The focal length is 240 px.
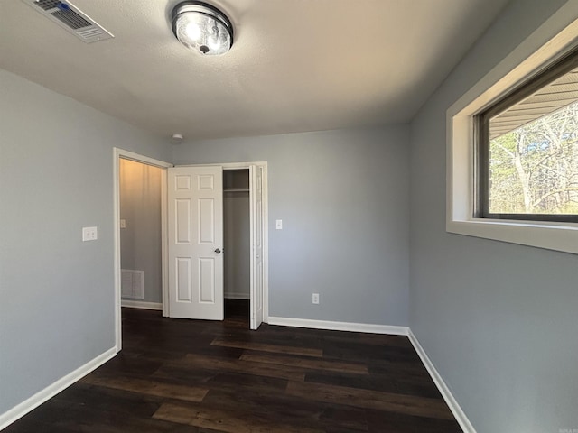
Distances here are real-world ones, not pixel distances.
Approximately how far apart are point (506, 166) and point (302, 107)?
5.29 ft

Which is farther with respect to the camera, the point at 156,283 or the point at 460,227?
the point at 156,283

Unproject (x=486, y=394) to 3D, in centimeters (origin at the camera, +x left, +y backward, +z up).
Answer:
(-110, -132, -99)

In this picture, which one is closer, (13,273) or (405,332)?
(13,273)

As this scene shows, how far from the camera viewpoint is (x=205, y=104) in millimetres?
2156

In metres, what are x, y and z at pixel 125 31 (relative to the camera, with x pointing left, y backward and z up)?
(0.88, -1.29, 1.00)

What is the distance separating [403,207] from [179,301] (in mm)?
3121

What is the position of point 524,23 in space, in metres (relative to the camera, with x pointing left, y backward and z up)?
(-1.04, -1.05, 0.86)

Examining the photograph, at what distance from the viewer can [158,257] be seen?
3533 mm

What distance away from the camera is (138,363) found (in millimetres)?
2252

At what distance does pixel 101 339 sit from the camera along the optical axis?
228 centimetres

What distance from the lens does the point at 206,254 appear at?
3170 mm

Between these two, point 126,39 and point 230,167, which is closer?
point 126,39

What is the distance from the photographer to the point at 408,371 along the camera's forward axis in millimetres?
2104

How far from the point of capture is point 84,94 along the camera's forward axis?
6.44 feet

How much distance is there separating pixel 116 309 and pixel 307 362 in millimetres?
1998

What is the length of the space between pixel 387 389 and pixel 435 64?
7.95ft

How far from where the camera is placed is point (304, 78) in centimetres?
175

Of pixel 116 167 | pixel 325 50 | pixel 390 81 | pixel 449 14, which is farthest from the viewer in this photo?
pixel 116 167

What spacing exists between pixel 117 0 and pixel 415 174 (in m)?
2.60

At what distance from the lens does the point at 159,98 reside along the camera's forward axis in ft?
6.72

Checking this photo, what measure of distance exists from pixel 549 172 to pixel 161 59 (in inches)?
86.7

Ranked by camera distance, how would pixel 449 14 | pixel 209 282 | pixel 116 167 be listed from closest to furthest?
1. pixel 449 14
2. pixel 116 167
3. pixel 209 282
